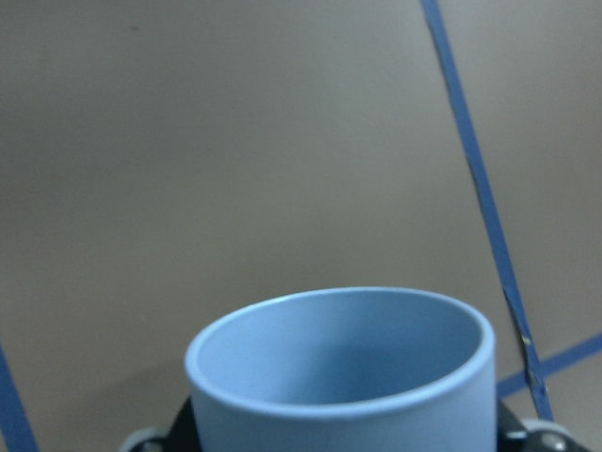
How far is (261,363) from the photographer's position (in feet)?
0.46

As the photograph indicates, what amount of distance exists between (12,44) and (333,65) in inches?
5.45

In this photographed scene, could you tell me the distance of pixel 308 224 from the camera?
0.695ft

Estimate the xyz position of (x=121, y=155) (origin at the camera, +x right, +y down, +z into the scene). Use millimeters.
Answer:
(-77, -30, 189)

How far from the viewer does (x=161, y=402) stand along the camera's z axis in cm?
19.0

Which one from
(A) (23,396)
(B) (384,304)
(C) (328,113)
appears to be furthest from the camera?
(C) (328,113)

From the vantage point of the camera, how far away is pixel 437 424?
0.10 meters

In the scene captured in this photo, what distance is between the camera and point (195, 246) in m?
0.20

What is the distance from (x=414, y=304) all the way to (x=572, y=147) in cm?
17.7

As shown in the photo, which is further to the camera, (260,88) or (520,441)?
(260,88)

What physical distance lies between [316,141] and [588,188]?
6.71 inches

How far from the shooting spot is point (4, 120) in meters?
0.18

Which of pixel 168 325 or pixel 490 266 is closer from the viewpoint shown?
pixel 168 325

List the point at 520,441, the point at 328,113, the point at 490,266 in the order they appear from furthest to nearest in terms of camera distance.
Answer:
the point at 490,266 → the point at 328,113 → the point at 520,441

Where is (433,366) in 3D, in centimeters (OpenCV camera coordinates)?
(4.1, 4.4, 13.8)

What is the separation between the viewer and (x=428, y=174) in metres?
0.23

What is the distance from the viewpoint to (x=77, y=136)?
0.18 meters

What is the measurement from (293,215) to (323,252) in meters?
0.02

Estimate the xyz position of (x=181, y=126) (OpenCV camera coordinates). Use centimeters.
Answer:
(-5.3, -4.4, 19.6)

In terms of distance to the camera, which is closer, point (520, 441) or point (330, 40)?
point (520, 441)

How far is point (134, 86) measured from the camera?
19.1cm

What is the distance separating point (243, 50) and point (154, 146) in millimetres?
61

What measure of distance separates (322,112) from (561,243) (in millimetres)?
159
